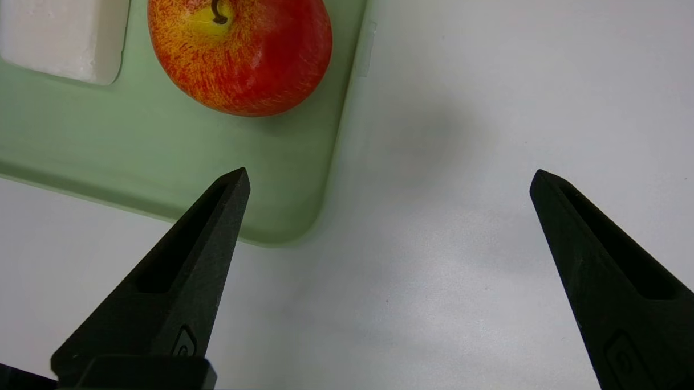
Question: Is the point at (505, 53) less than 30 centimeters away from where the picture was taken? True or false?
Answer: True.

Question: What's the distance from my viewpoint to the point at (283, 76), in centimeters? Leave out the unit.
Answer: 16.1

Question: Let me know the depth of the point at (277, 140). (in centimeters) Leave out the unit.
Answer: 22.5

